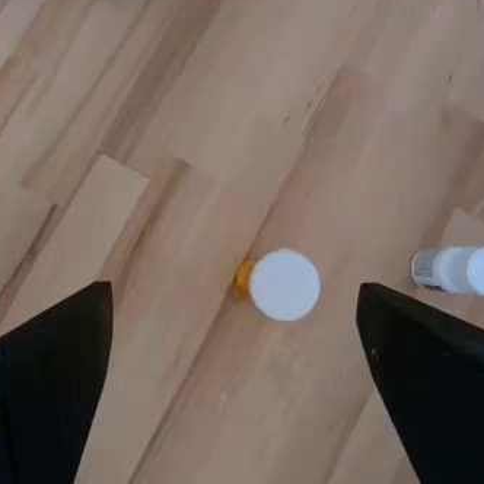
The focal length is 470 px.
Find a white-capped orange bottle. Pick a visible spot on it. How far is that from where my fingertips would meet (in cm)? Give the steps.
Where the fingertips would meet: at (243, 309), depth ≈ 11.0 cm
White-capped orange bottle: at (280, 285), depth ≈ 29.9 cm
Forward = object depth - fingertip depth = 29.9 - 11.0 = 18.9 cm
Right of the fingertips ≈ 4.1 cm
Down from the fingertips ≈ 1.8 cm
Total distance = sqrt(forward^2 + right^2 + down^2) = sqrt(18.9^2 + 4.1^2 + 1.8^2) = 19.4 cm
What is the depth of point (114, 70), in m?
0.364
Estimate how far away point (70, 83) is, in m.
0.359
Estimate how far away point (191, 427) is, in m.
0.353
